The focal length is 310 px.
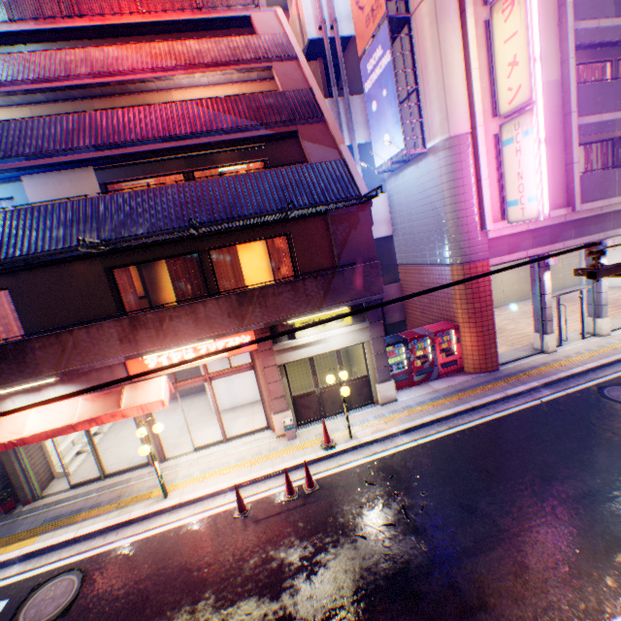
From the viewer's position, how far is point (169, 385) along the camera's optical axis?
10.2 meters

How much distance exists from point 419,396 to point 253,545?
7.48m

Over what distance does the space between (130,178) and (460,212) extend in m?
11.9

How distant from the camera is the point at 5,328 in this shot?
9492 mm

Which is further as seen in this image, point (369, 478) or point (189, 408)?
point (189, 408)

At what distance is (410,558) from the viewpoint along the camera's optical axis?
6.25m

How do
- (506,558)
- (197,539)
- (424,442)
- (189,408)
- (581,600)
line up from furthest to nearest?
(189,408) → (424,442) → (197,539) → (506,558) → (581,600)

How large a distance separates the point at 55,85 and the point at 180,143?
5.31 meters

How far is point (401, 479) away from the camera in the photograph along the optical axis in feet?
27.2

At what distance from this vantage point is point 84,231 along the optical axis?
8453mm

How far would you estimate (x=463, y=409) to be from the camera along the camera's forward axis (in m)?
10.5

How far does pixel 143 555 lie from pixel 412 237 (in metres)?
14.5

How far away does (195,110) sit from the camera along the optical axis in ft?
35.3

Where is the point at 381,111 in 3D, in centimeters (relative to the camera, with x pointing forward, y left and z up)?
(1271, -292, 816)

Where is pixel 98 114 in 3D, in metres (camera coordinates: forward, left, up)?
(10.36, 7.07, 6.52)

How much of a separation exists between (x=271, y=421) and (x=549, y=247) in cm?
1278

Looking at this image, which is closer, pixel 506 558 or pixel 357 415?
pixel 506 558

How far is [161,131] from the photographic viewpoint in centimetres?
1022

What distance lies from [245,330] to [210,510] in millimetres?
5063

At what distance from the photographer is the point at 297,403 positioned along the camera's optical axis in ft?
36.9

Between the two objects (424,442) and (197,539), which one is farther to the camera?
(424,442)

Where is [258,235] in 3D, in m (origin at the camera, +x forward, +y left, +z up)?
(10.34, 1.73, 2.50)

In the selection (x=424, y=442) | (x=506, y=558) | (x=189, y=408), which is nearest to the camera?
(x=506, y=558)
